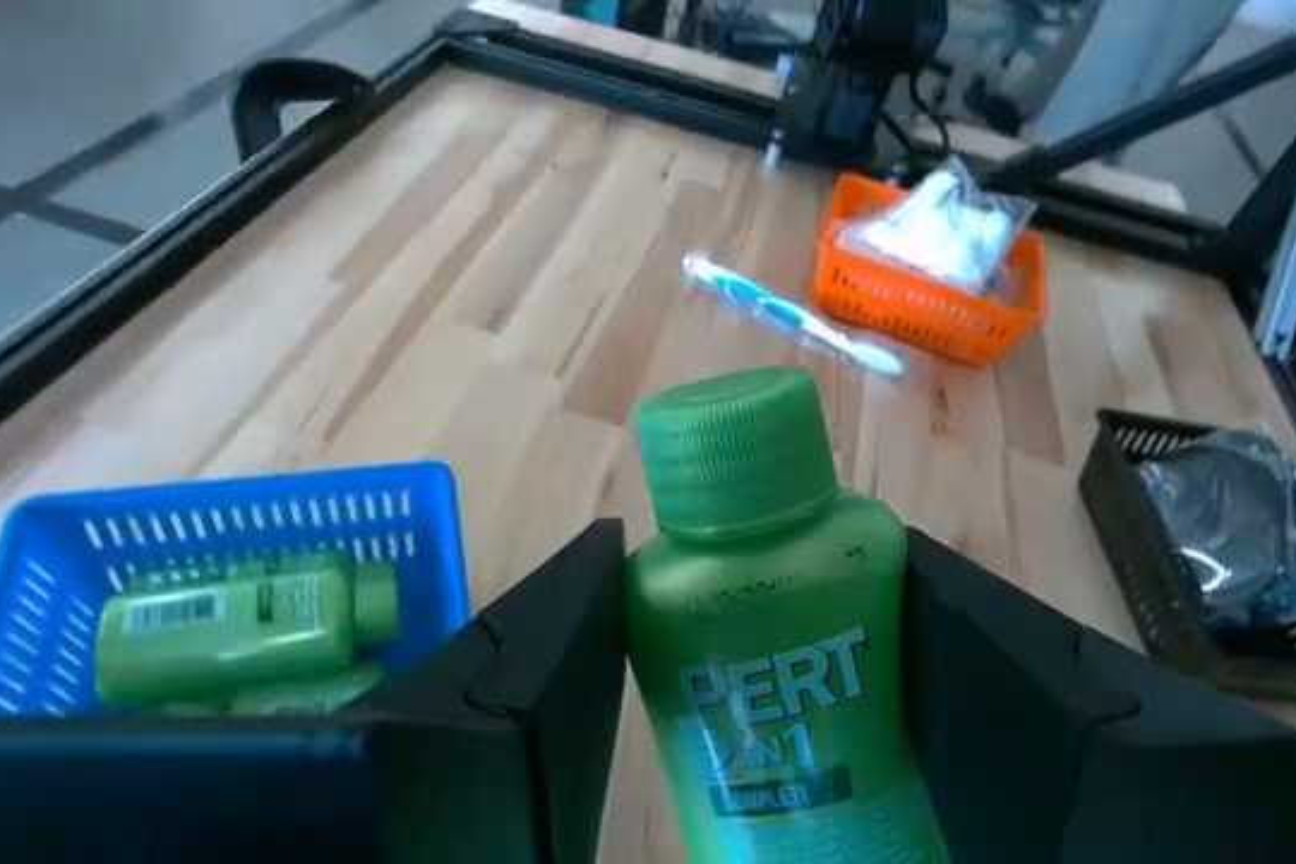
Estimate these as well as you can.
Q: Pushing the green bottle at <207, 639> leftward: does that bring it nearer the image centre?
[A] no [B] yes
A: [A]
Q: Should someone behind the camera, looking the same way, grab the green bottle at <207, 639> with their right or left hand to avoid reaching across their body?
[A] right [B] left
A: [B]
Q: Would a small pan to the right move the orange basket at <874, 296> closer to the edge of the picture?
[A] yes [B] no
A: [B]
